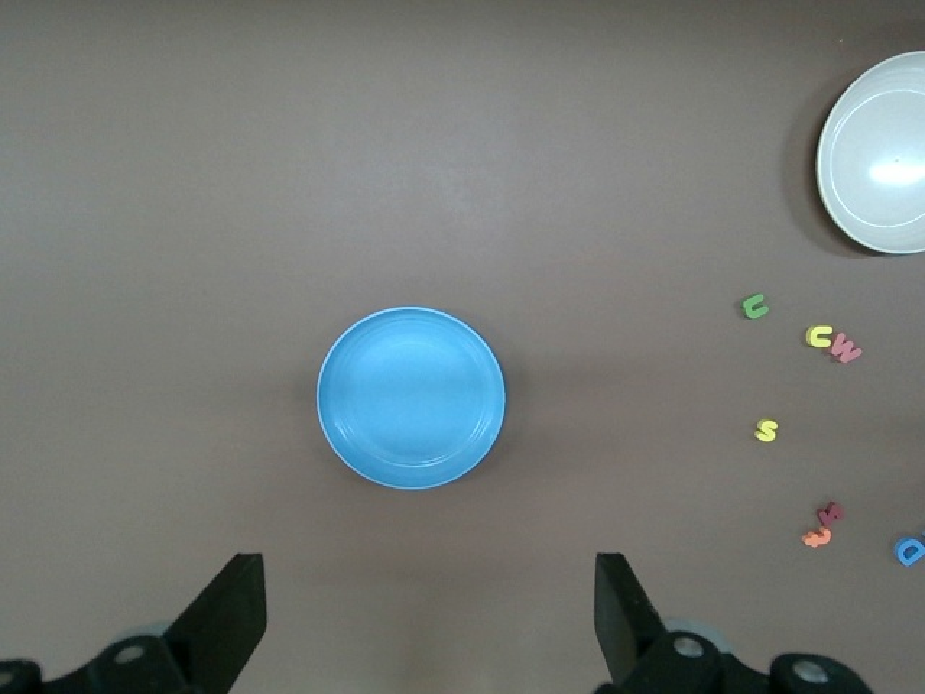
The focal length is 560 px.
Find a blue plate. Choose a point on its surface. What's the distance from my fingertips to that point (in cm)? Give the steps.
Where the fingertips would meet: pixel (431, 565), depth ≈ 16.4 cm
Blue plate: pixel (409, 382), depth ≈ 60.6 cm
Ahead = object depth - fingertip depth = 60.6 - 16.4 = 44.2 cm
Right of the fingertips ≈ -5.1 cm
Down from the fingertips ≈ -3.1 cm
Straight-line distance = sqrt(ahead^2 + right^2 + down^2) = sqrt(44.2^2 + (-5.1)^2 + (-3.1)^2) = 44.6 cm
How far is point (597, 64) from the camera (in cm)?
56.1
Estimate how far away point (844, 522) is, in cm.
65.7
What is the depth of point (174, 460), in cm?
61.9
